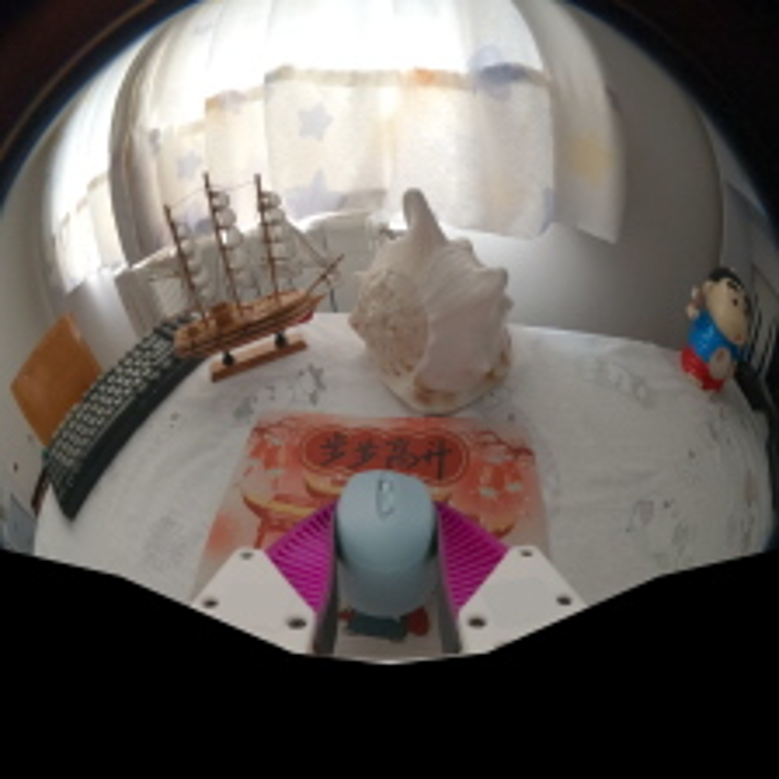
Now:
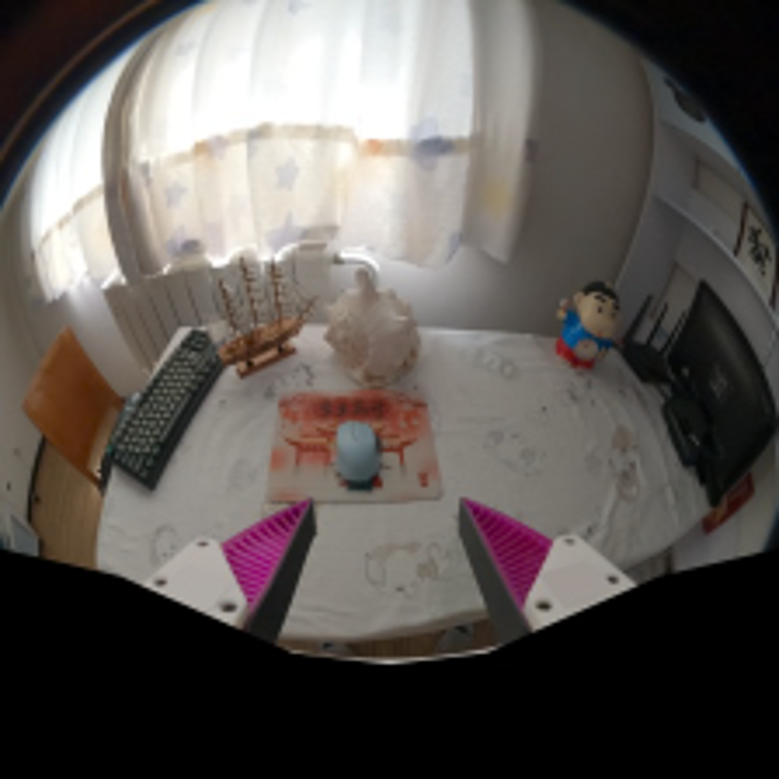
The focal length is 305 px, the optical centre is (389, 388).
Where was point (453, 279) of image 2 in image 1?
[544, 271]
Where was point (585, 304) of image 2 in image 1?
[718, 294]
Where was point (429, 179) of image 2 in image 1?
[504, 110]
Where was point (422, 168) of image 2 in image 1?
[493, 98]
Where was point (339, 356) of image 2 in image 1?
[372, 354]
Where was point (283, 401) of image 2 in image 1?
[260, 426]
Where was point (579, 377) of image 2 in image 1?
[712, 404]
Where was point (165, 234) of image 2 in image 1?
[172, 208]
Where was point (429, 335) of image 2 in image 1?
[525, 333]
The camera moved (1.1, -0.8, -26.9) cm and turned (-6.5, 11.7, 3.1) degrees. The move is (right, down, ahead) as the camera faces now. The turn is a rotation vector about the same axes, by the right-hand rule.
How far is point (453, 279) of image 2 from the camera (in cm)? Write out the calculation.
In image 1: (544, 271)
Lens distortion: too large to triangulate
Estimated depth ≈ 85.1 cm
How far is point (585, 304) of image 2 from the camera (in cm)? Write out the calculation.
In image 1: (718, 294)
Lens distortion: too large to triangulate
Estimated depth ≈ 54.9 cm
